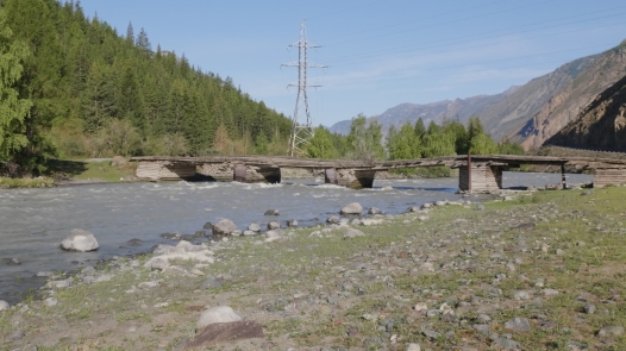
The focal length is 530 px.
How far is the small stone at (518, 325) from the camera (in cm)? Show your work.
Opposite edges: (504, 325), (529, 323)
Real size ≈ 30.5 cm
Size in the image = √((529 - 504)² + (325 - 323)²) = 25 px
Depth = focal length · real size / size in the image = 530 · 30.5 / 25 = 646.6 cm
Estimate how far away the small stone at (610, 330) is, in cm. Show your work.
Opposite edges: (596, 331), (624, 330)
Real size ≈ 30.9 cm
Size in the image = √((624 - 596)² + (331 - 330)²) = 28 px
Depth = focal length · real size / size in the image = 530 · 30.9 / 28 = 584.9 cm
